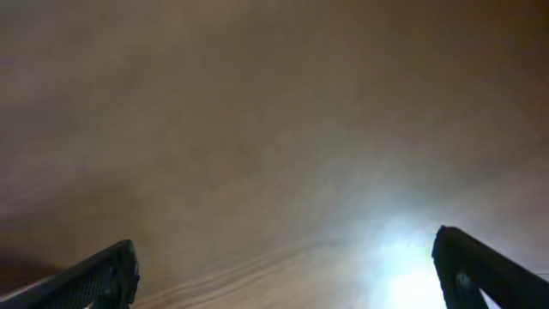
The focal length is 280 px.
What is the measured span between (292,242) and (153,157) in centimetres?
17.6

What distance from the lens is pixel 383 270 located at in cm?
31.9

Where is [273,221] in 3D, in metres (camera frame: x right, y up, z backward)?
(0.001, -0.075, -0.305)

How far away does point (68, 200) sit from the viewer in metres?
0.287

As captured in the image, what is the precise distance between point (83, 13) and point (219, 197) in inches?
9.17

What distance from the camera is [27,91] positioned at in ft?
0.914

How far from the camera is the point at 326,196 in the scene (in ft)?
1.013

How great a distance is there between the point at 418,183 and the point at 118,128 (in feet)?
1.092

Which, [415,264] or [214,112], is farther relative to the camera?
[415,264]

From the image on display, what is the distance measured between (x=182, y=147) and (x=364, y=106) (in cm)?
20.2

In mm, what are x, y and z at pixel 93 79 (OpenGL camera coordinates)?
(-183, 76, -283)

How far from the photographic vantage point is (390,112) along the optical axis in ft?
1.017

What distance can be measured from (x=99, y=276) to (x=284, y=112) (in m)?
0.246

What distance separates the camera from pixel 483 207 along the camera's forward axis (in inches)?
12.79

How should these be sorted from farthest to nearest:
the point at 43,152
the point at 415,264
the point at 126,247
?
1. the point at 415,264
2. the point at 43,152
3. the point at 126,247

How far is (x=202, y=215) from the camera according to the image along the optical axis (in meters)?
0.299

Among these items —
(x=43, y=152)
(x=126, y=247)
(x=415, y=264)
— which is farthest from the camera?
(x=415, y=264)

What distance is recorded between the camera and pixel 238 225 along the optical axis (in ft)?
0.992

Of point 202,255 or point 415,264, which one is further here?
point 415,264

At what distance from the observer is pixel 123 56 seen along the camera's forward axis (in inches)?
11.19

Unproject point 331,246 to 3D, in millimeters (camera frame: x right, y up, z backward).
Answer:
(67, -105, -312)

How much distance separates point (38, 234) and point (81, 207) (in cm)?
5.2
